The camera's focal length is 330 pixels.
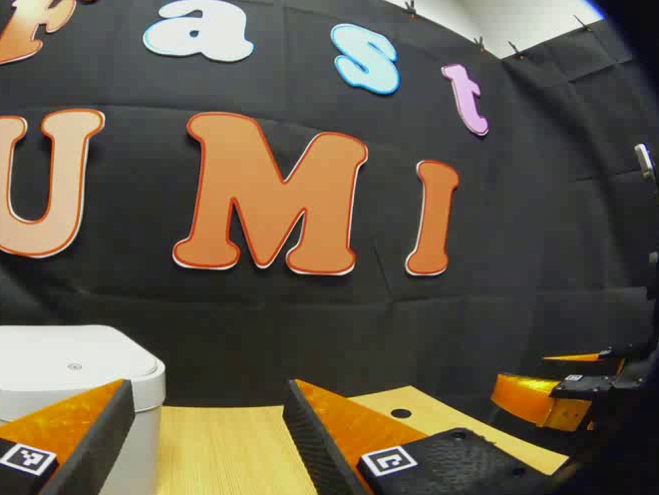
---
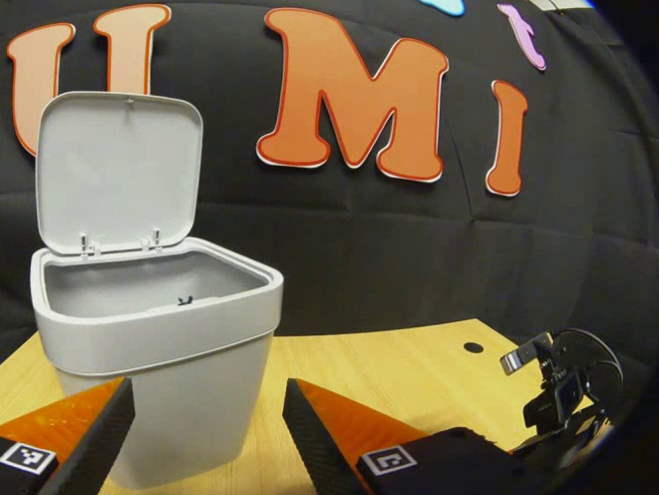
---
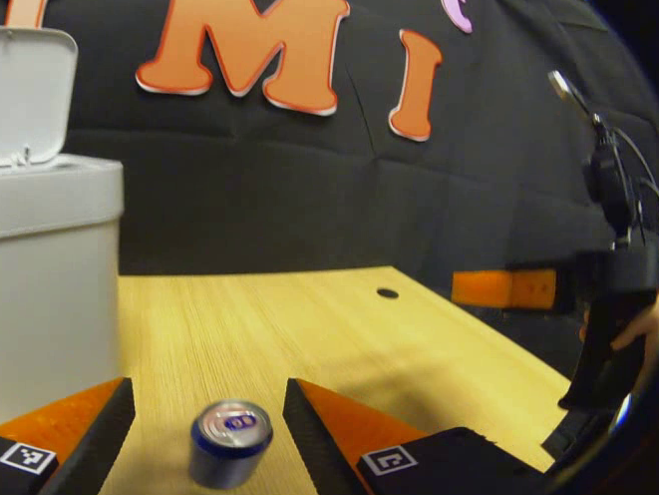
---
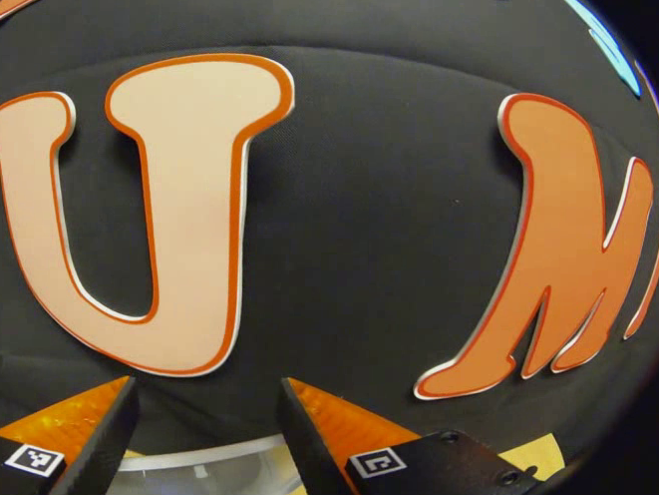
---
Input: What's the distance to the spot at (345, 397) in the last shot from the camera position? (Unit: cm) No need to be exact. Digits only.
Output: 31
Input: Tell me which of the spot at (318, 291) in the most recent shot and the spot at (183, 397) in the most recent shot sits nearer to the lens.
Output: spot at (318, 291) in the most recent shot
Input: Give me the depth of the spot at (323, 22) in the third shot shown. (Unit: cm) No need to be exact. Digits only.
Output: 50
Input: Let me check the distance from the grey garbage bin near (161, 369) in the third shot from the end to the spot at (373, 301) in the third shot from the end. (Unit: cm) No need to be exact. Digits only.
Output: 59
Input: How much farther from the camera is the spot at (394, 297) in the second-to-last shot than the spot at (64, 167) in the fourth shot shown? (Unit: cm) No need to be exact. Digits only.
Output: 60
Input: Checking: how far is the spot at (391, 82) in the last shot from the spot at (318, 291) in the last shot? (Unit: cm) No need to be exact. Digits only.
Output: 20
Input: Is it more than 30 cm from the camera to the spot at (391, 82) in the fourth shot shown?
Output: no
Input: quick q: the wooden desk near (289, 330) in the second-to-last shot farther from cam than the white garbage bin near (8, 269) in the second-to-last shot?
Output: yes
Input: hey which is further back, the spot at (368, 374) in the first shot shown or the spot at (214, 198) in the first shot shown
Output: spot at (368, 374) in the first shot shown
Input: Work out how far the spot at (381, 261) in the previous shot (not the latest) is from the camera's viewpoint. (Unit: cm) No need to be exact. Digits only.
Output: 93
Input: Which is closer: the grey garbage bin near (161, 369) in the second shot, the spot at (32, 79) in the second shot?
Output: grey garbage bin near (161, 369) in the second shot
